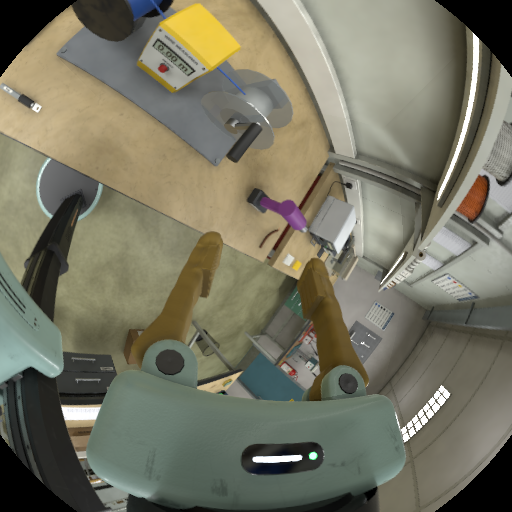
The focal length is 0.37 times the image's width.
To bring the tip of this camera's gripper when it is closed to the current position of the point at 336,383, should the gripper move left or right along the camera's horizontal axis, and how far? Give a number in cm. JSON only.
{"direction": "right", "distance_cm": 2.5}

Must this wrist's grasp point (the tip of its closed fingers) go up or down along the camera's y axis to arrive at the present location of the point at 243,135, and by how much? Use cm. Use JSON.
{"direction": "up", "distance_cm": 19.3}

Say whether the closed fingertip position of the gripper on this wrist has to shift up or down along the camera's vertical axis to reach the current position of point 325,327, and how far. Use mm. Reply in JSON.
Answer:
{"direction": "down", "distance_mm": 32}

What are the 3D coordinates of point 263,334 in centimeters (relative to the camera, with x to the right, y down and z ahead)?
(15.0, 157.0, 353.7)

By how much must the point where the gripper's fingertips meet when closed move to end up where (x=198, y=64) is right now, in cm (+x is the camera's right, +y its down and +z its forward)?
(-9.5, -30.6, 3.9)

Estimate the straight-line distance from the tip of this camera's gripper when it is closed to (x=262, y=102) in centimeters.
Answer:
31.8

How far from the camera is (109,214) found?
96.4 centimetres

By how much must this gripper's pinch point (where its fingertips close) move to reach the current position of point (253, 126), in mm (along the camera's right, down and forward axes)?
(-9, -210, 113)

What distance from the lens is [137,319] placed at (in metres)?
1.493

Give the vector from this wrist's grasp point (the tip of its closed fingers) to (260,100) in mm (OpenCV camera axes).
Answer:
(4, -292, 128)

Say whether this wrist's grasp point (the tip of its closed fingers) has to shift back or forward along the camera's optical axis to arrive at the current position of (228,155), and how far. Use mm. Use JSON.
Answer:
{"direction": "forward", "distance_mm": 120}

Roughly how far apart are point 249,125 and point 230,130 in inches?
2.50

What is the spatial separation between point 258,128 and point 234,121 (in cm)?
7.0

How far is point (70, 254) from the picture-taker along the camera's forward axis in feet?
2.747

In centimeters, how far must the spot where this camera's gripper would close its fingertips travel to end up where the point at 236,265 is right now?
204.1

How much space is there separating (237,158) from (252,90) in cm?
16.1

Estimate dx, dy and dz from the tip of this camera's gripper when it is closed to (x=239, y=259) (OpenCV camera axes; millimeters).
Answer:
(-194, 35, 2011)

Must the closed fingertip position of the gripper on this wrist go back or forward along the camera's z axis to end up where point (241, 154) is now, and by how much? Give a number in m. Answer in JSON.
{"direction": "forward", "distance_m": 0.124}

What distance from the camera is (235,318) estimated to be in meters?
2.748

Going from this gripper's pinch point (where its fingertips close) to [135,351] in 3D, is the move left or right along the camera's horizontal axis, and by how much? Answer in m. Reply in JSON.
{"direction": "left", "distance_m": 0.045}
